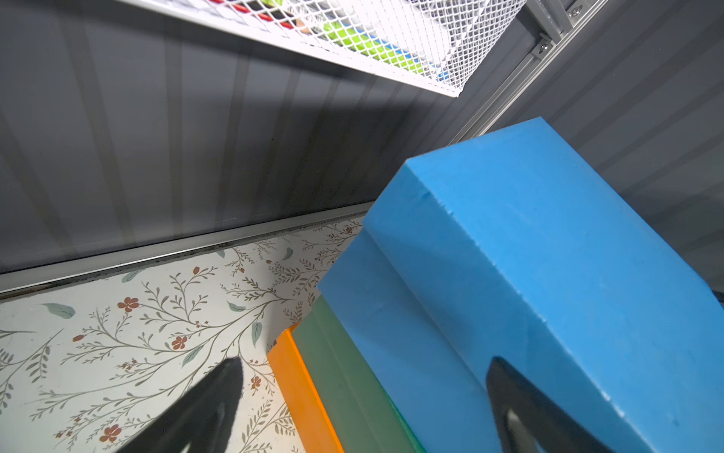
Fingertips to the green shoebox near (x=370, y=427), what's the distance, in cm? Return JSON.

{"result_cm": 13.4}

